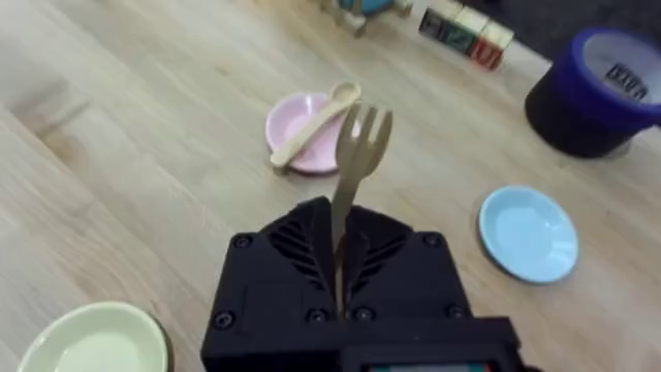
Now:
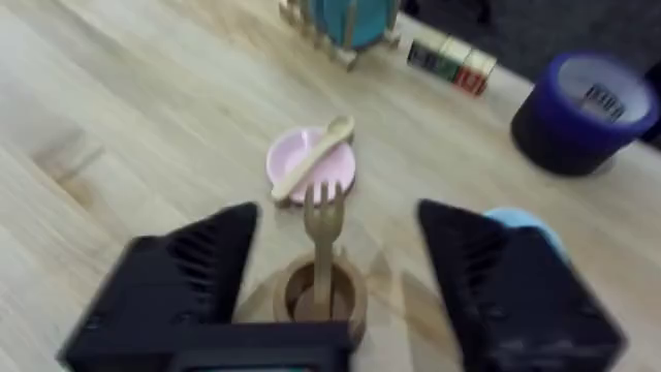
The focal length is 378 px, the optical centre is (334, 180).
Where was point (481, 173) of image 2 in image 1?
[492, 150]
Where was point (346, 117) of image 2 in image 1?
[352, 84]
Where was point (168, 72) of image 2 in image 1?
[163, 27]
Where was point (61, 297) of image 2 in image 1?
[39, 258]
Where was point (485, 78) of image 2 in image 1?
[502, 51]
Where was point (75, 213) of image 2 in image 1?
[57, 170]
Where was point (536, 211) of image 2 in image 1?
[548, 191]
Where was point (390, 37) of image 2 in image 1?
[402, 4]
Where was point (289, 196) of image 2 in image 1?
[289, 163]
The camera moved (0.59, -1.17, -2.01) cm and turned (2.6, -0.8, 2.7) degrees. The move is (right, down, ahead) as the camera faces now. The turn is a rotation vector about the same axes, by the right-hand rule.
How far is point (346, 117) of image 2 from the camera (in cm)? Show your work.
In image 1: (352, 84)
Lens distortion: small
Corrected for the turn = (352, 84) rotated by (-2.6, 0.8, -2.7) degrees = (353, 101)
Disparity in y = 101 − 117 = -16 px
Pixels from centre = 101 − 180 = -79 px
Depth = (focal length × move down − pixels from centre × move ahead) ÷ disparity = (378 × (-1.17) − (-79) × (-2.01)) ÷ (-16) = (-442.26 − 158.79) ÷ (-16) = -601.05 ÷ (-16) = 37.6 cm
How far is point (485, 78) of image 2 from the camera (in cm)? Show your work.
In image 1: (502, 51)
Lens distortion: small
Corrected for the turn = (502, 51) rotated by (-2.6, 0.8, -2.7) degrees = (500, 61)
Disparity in y = 61 − 78 = -17 px
Pixels from centre = 61 − 180 = -119 px
Depth = (focal length × move down − pixels from centre × move ahead) ÷ disparity = (378 × (-1.17) − (-119) × (-2.01)) ÷ (-17) = (-442.26 − 239.19) ÷ (-17) = -681.45 ÷ (-17) = 40.1 cm
